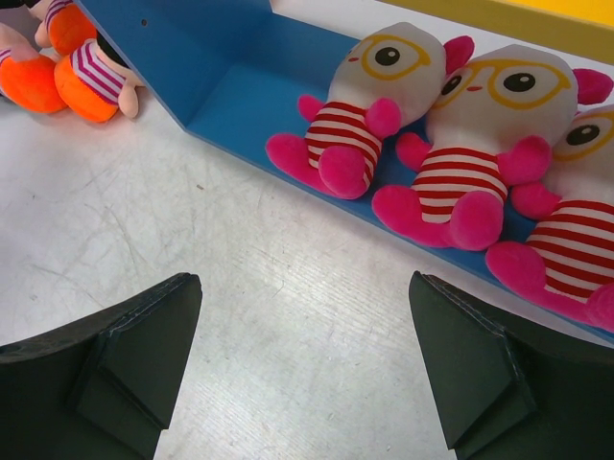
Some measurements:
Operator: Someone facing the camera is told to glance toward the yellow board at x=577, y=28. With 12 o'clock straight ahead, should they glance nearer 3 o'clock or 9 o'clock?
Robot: 9 o'clock
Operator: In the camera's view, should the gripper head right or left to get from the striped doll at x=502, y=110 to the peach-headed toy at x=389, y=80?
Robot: left
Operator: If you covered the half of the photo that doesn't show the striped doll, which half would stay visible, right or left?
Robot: right
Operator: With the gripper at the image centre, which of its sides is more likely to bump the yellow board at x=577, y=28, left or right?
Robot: right
